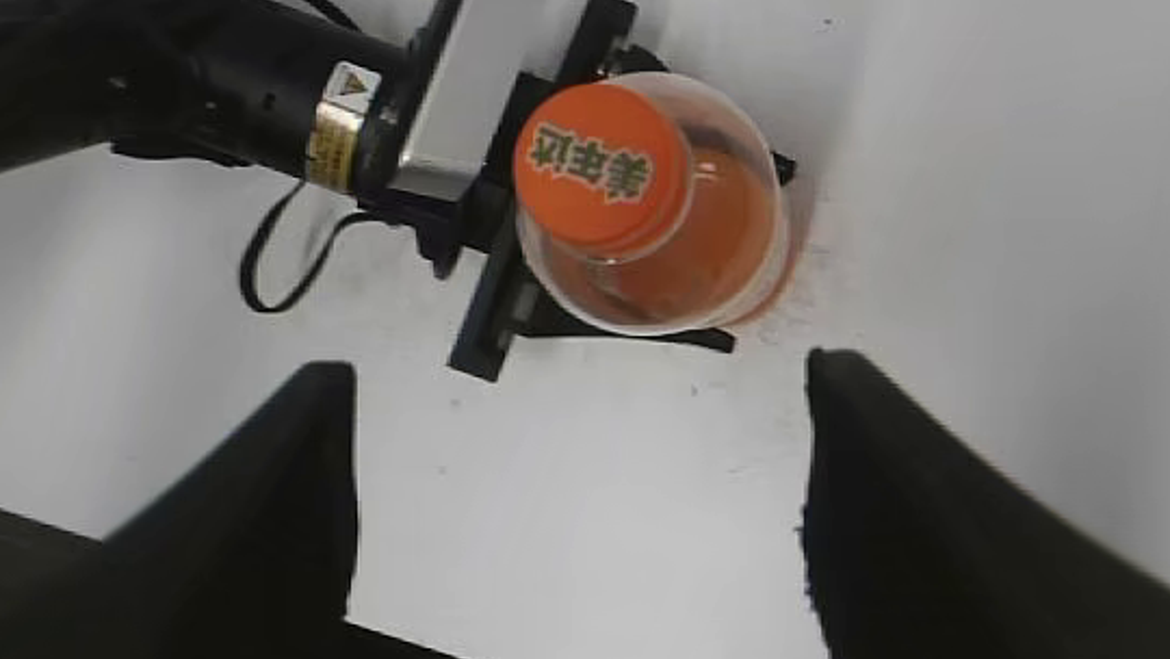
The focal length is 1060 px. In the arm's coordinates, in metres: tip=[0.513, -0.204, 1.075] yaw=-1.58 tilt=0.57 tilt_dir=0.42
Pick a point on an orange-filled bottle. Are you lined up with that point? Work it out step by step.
Orange-filled bottle: pixel (646, 187)
Going straight down, the gripper lands at: (767, 349)
Gap right in the image: about -0.002 m
Gap up in the image: about 0.036 m
Image right, in the arm's axes = (cos(yaw), sin(yaw)) = (cos(-1.58), sin(-1.58)) = (-0.009, -1.000)
Image up, in the arm's axes = (-sin(yaw), cos(yaw)) = (1.000, -0.009)
Move = gap right * image right + gap up * image up = -0.002 * (-0.009, -1.000) + 0.036 * (1.000, -0.009) = (0.036, 0.002) m
Target = tip + move = (0.513, -0.204) + (0.036, 0.002) = (0.549, -0.202) m
Length of the move = sqrt(0.036^2 + 0.002^2) = 0.036 m
Lined up (within 0.02 m)? 0.036 >= 0.02, so no
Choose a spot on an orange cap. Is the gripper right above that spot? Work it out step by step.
Orange cap: pixel (603, 165)
Going straight down, the gripper lands at: (767, 349)
Gap right in the image: about -0.010 m
Gap up in the image: about 0.040 m
Image right, in the arm's axes = (cos(yaw), sin(yaw)) = (cos(-1.58), sin(-1.58)) = (-0.009, -1.000)
Image up, in the arm's axes = (-sin(yaw), cos(yaw)) = (1.000, -0.009)
Move = gap right * image right + gap up * image up = -0.010 * (-0.009, -1.000) + 0.040 * (1.000, -0.009) = (0.040, 0.010) m
Target = tip + move = (0.513, -0.204) + (0.040, 0.010) = (0.553, -0.194) m
Length of the move = sqrt(0.040^2 + 0.010^2) = 0.041 m
Lined up (within 0.02 m)? 0.041 >= 0.02, so no
